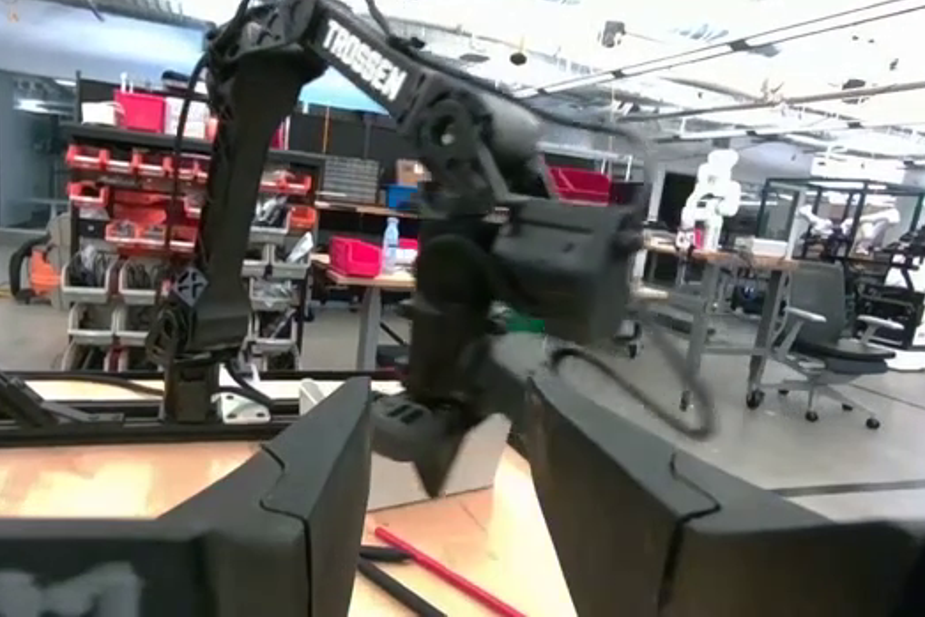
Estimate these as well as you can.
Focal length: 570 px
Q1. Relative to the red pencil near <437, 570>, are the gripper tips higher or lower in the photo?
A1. higher

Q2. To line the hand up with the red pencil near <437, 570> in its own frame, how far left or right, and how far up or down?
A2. 24 millimeters to the right and 288 millimeters down

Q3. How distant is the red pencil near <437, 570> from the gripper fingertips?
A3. approx. 375 millimeters

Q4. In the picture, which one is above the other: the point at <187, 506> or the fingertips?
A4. the fingertips

